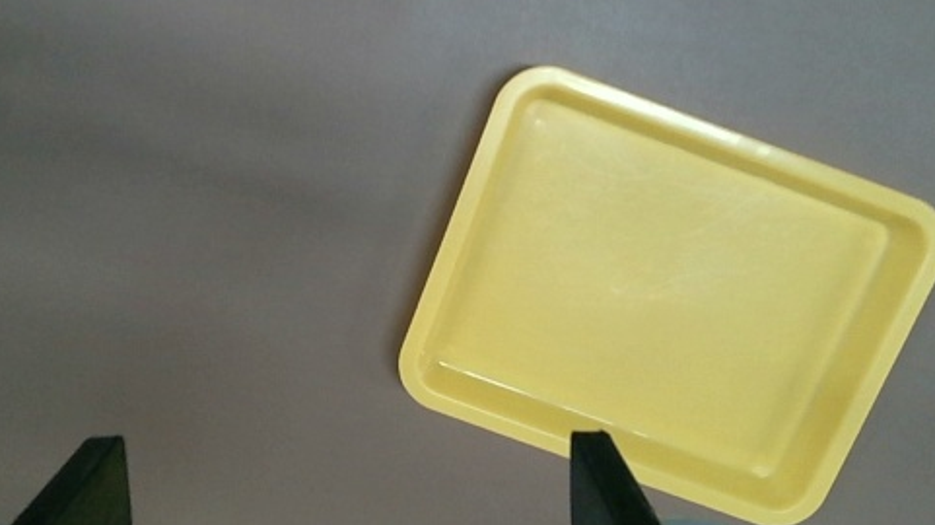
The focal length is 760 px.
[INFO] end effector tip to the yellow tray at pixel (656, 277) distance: 44.1 cm.
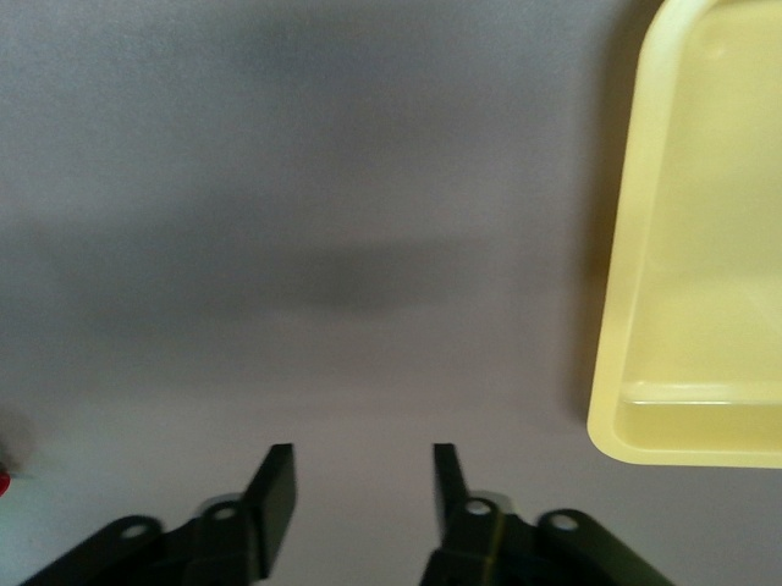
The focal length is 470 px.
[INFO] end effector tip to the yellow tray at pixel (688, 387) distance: 22.6 cm.
